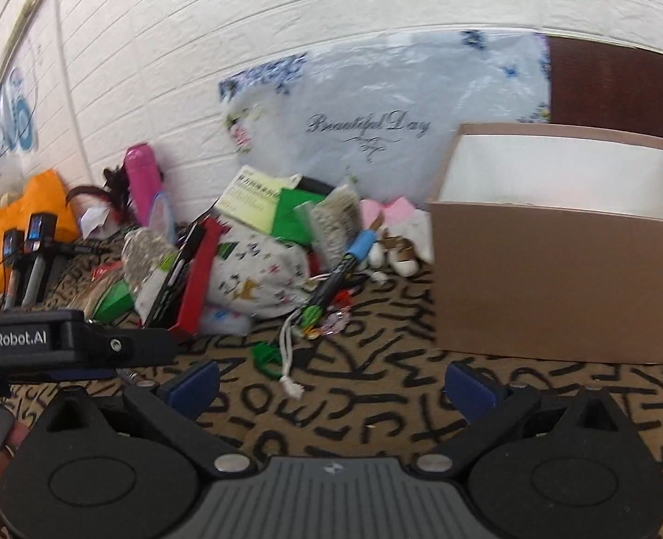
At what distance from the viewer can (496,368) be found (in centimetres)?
21.4

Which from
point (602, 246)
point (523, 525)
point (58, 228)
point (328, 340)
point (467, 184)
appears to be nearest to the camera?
point (523, 525)

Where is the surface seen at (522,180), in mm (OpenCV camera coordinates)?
(238, -113, 374)

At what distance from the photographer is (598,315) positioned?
169 millimetres

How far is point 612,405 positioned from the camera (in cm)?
6.3

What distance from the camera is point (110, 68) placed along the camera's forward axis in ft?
1.808

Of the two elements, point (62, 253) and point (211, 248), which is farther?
point (62, 253)

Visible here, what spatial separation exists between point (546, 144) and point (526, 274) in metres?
0.265

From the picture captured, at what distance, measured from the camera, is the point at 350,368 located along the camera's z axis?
24.4 cm

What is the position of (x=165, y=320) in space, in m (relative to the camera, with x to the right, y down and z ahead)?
(-0.160, 0.048, 0.302)

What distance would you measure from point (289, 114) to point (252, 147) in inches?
3.71

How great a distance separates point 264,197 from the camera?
1.254ft

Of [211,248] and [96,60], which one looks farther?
[96,60]

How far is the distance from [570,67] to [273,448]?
48.4 cm

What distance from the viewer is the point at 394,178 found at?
0.456m

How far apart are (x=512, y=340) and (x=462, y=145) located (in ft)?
0.802

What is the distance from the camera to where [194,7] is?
0.430 metres

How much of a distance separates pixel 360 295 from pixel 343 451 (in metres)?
0.161

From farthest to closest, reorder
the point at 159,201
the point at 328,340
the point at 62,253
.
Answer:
the point at 62,253, the point at 159,201, the point at 328,340

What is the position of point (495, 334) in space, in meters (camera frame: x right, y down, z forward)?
(0.113, 0.043, 0.214)

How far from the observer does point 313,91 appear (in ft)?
1.415

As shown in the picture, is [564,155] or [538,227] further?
[564,155]

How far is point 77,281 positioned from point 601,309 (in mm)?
734
